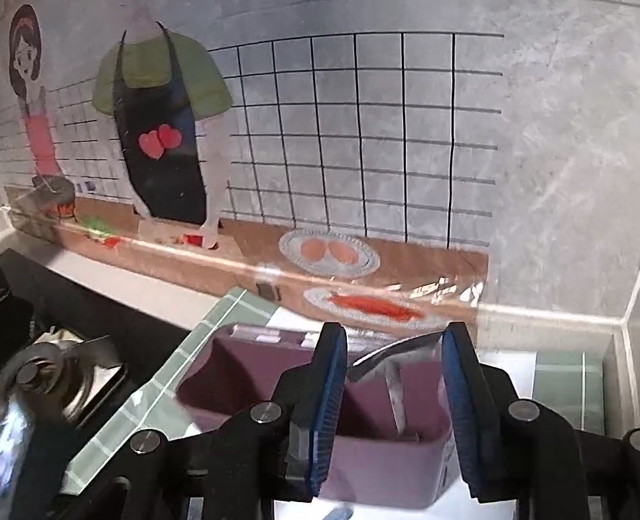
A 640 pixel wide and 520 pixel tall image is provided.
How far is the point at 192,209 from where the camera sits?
49.7 cm

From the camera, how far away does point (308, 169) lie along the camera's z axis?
38.6cm

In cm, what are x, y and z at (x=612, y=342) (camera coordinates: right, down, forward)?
(26.9, 8.5, 30.6)

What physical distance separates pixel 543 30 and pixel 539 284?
0.225 metres

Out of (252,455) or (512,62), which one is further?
(512,62)

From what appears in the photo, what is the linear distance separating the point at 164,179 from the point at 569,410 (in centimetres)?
51.6

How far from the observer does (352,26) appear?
0.956 feet

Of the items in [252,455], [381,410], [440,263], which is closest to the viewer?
[252,455]

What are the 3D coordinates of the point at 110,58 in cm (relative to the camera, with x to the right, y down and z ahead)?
(-28.5, -24.7, 43.4)

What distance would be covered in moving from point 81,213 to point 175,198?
0.298m

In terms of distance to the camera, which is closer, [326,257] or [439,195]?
[439,195]

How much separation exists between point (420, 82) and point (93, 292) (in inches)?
22.37

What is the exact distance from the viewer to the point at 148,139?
0.471 metres

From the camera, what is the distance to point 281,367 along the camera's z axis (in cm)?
31.8

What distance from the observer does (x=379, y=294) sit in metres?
0.420

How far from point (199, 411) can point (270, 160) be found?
0.815 ft

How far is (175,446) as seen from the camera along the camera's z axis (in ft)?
0.254

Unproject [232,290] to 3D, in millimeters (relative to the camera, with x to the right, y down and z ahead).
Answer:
(-111, 38, 506)

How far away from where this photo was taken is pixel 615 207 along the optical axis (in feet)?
0.877

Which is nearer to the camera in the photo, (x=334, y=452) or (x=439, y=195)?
(x=334, y=452)

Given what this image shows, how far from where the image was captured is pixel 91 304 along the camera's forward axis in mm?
559

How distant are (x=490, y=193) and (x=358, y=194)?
0.122 m

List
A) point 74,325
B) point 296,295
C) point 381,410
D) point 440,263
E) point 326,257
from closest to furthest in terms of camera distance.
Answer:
point 381,410 → point 440,263 → point 326,257 → point 296,295 → point 74,325
